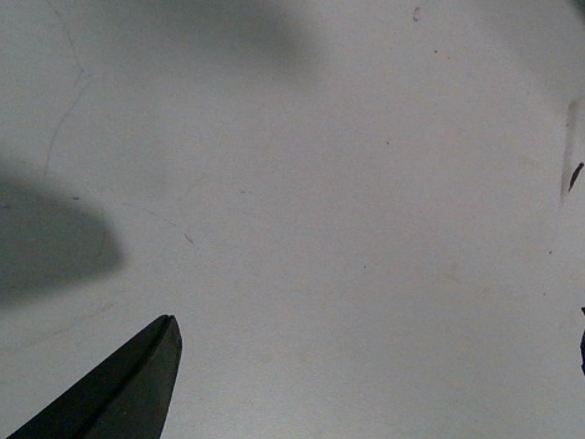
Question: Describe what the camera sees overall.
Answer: The view is mostly a plain pale grey or white surface with small dark specks, thin scratches and a few scuffs. A dark, pointed gripper finger reaches in at the lower left, and a bit of another dark shape shows at the right edge. Soft shadows fall on the left side and along the top.

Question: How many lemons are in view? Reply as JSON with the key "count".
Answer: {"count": 0}

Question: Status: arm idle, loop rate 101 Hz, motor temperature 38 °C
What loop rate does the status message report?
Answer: The reported loop rate is 101 Hz.

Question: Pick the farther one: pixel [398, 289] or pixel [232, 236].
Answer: For pixel [398, 289] versus pixel [232, 236], the deeper object is pixel [398, 289].

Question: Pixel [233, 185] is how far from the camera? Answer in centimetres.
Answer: The camera is separated from pixel [233, 185] by 12.2 cm.

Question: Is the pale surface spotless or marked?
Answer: It is marked with small specks, scuffs and thin scratches.

